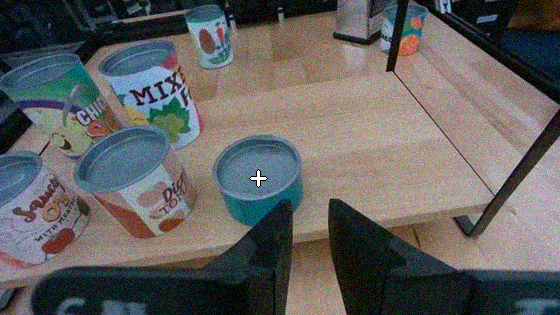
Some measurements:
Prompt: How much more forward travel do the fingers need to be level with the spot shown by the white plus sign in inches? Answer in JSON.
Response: {"estimate_in": 3.6}

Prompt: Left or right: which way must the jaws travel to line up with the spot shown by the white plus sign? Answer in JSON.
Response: {"estimate": "left"}

